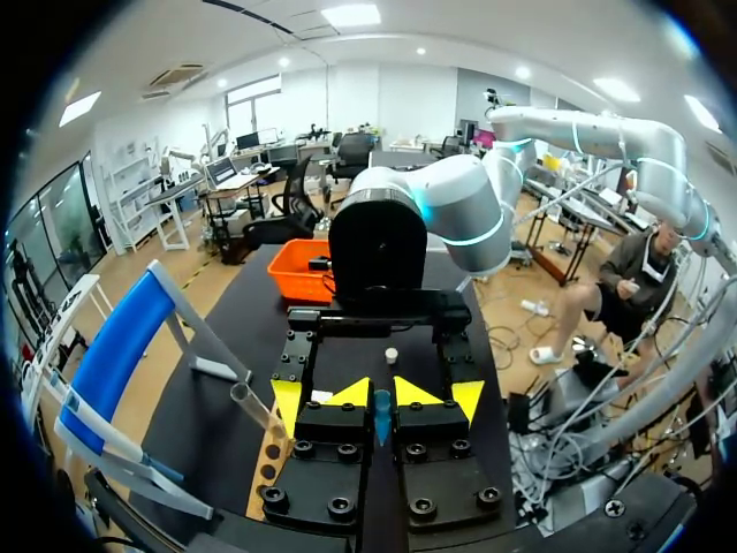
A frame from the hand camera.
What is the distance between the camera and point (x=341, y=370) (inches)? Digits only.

17.2

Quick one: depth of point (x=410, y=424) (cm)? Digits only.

7.5

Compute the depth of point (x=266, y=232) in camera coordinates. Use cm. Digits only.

132.4

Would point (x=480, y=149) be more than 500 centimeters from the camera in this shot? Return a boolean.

false

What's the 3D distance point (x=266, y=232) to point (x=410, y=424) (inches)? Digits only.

58.3

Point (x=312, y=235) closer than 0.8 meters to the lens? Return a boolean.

false

